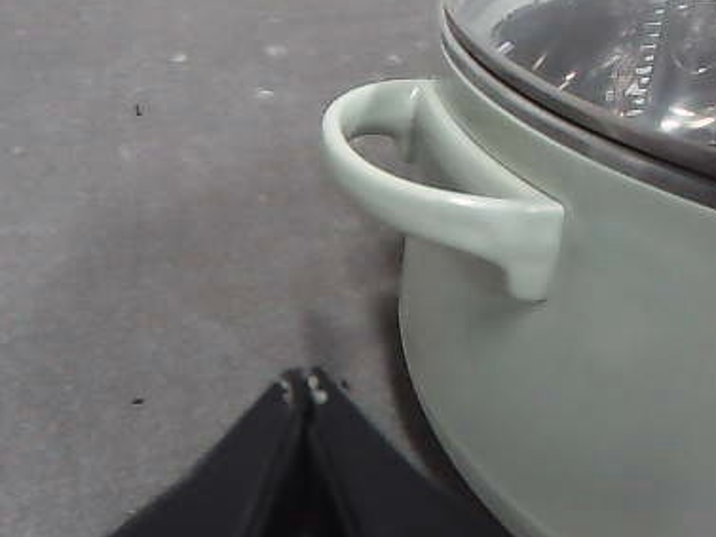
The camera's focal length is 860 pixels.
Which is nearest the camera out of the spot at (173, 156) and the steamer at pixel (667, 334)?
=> the steamer at pixel (667, 334)
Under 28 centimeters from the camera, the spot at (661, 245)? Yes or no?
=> yes
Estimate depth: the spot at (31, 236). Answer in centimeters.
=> 39.3 centimeters
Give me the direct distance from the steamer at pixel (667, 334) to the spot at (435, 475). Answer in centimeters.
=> 12.7 centimeters
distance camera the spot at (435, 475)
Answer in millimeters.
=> 285 millimeters
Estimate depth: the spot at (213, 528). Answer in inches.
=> 3.4 inches
